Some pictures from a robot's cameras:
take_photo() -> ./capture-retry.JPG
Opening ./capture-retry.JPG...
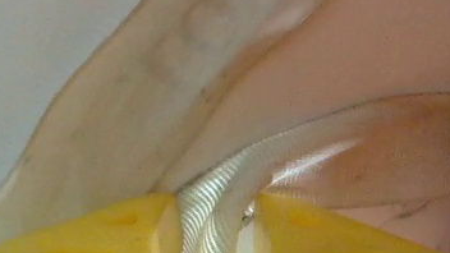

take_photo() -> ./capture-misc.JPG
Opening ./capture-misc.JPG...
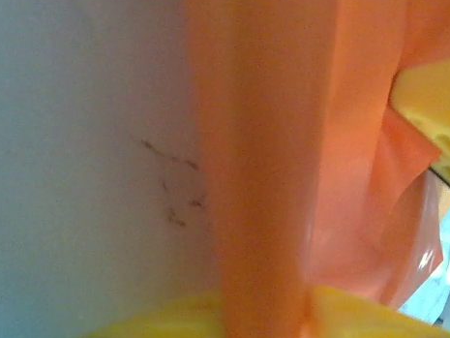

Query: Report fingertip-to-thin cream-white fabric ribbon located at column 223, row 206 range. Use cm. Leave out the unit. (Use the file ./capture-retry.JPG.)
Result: 0.4
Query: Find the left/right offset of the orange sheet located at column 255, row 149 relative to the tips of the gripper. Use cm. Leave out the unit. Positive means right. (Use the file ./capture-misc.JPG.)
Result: -0.5
